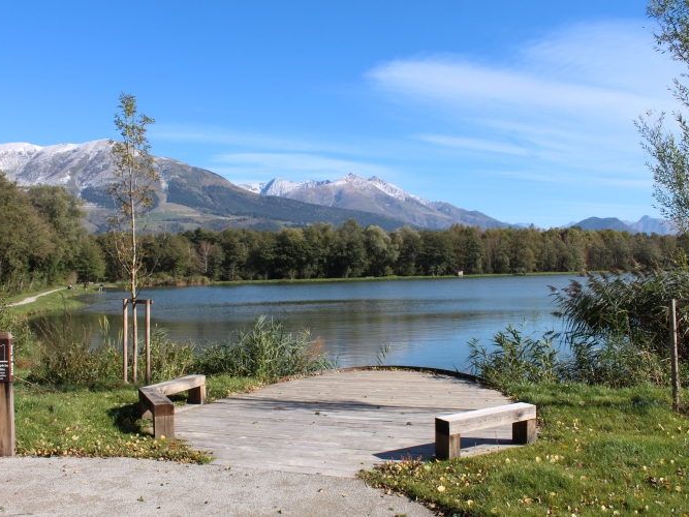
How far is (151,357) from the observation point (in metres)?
10.7

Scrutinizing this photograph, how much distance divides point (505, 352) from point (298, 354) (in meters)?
4.10

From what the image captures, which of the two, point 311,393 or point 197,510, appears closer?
point 197,510

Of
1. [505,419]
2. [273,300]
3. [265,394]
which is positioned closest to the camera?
[505,419]

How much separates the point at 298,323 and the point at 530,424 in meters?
22.3

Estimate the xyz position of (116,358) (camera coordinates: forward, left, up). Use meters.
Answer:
(10.60, 4.20, -1.83)

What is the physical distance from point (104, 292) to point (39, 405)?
6447 centimetres

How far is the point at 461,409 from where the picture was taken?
283 inches

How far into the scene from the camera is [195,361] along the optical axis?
444 inches

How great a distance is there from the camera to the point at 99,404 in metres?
7.30

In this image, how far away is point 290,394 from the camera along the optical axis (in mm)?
8552

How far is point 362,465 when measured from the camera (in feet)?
16.8

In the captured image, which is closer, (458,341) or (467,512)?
(467,512)

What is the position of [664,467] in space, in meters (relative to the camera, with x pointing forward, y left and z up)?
(4.69, -2.57, -1.68)

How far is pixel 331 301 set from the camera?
141 ft

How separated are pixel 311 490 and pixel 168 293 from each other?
60039mm

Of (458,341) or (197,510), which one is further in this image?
(458,341)

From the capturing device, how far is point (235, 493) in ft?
14.7

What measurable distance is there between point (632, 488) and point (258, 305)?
3819 cm

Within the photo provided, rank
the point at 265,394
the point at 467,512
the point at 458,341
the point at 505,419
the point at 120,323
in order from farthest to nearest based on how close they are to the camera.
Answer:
the point at 120,323 → the point at 458,341 → the point at 265,394 → the point at 505,419 → the point at 467,512

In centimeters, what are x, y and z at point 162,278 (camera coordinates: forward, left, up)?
(7749, 2442, -271)

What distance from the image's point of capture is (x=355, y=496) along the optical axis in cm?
437

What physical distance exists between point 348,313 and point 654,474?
28.2 meters
